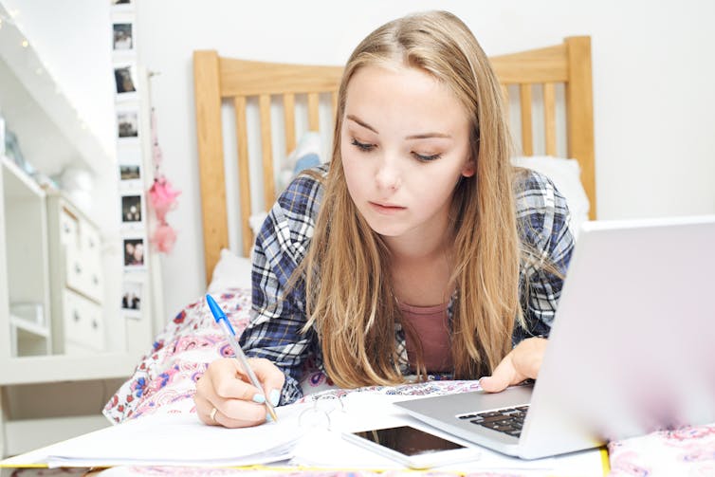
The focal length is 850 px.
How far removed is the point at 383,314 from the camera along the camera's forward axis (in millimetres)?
1166

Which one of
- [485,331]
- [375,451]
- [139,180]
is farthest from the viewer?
[139,180]

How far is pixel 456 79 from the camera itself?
1.01 metres

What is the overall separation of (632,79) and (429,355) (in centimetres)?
150

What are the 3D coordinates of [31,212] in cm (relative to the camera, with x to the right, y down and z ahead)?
(-85, -7, 220)

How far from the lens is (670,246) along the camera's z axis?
1.81 feet

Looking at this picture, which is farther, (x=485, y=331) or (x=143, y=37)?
(x=143, y=37)

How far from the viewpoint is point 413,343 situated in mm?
1201

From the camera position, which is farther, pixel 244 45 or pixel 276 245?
pixel 244 45

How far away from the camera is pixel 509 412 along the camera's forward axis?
2.43ft

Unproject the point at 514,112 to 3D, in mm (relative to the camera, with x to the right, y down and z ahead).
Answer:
(451, -362, 2438)

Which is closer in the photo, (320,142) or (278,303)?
(278,303)

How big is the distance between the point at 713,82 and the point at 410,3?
0.89 meters

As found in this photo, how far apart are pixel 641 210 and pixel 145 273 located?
1390 millimetres

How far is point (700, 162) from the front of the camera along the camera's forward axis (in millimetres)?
2428

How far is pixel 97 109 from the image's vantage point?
220cm

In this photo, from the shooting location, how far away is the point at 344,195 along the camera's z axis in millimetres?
1113

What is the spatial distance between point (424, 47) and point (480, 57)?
0.09 meters

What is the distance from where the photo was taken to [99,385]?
99.0 inches

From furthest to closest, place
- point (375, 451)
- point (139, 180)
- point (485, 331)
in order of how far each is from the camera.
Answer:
point (139, 180), point (485, 331), point (375, 451)

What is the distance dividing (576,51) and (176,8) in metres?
1.11

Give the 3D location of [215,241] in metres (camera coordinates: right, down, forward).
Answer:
(-0.39, 0.01, 2.33)

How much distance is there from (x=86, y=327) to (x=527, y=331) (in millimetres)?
1458
